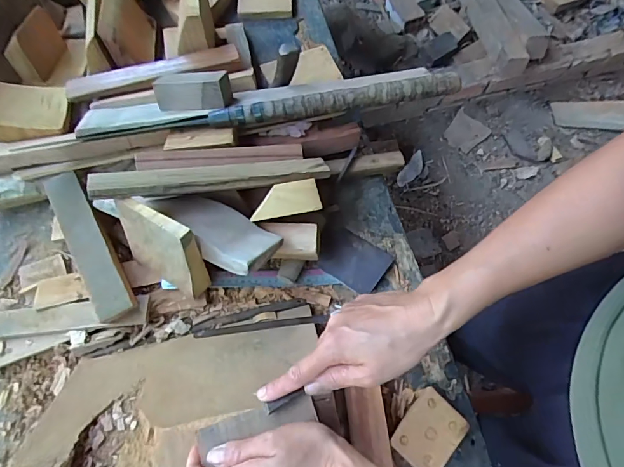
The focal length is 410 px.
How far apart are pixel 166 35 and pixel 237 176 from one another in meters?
0.47

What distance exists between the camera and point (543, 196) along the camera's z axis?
12.83 inches

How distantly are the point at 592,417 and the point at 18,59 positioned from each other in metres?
0.97

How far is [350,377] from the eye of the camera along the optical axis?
1.127 ft

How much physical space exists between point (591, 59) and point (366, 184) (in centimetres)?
142.9

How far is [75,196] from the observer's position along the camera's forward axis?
24.02 inches

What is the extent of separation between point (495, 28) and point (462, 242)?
90.5cm

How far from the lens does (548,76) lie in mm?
1554

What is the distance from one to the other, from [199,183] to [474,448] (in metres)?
0.50

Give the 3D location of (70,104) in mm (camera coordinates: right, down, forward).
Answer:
(-401, -214, 678)

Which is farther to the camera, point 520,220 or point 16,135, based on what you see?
point 16,135

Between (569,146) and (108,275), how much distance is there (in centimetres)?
156.5

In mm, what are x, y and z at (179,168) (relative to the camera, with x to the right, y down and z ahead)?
(-180, -88, 555)

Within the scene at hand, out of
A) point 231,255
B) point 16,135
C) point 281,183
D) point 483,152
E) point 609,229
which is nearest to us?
point 609,229

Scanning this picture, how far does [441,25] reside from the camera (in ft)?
5.63

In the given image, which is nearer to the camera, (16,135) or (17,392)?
(17,392)

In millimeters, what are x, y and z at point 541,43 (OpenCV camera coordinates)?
(804, -668, 1436)

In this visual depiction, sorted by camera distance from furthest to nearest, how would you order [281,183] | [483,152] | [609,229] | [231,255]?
[483,152]
[281,183]
[231,255]
[609,229]

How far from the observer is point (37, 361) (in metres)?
0.57

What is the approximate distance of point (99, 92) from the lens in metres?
0.68

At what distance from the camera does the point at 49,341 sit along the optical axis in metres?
0.57

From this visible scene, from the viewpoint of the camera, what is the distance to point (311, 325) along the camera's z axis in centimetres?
55.0

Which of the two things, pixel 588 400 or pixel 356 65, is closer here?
pixel 588 400
